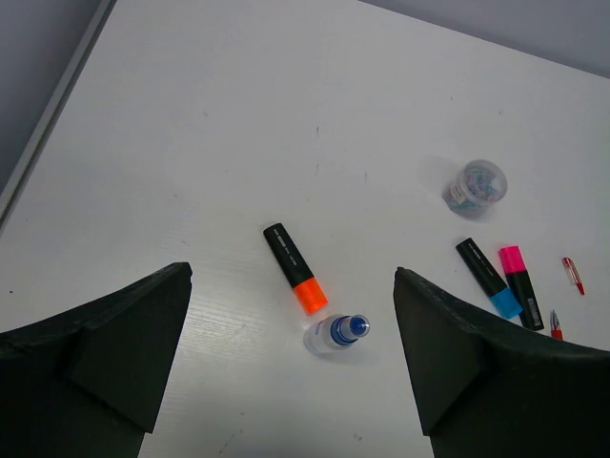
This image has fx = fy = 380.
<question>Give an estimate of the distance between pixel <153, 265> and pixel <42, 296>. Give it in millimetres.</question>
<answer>105</answer>
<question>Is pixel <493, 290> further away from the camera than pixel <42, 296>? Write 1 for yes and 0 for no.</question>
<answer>1</answer>
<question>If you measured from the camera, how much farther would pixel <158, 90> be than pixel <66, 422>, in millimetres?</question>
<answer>386</answer>
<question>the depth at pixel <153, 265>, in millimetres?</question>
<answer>389</answer>
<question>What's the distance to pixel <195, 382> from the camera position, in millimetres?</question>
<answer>360</answer>
